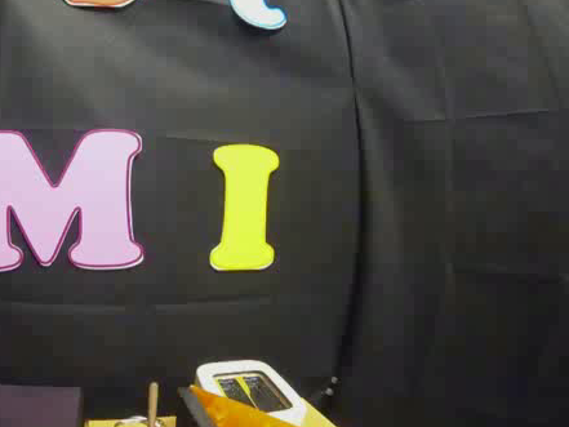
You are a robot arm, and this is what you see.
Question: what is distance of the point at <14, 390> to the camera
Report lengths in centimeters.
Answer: 39.8 centimeters

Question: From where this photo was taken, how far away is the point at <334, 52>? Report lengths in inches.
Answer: 46.2 inches

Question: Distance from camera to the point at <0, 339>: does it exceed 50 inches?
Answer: no

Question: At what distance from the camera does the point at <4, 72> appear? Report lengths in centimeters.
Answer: 68.6 centimeters

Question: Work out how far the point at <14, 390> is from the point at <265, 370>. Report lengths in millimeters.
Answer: 370 millimeters

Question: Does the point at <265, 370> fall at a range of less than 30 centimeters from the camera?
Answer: no

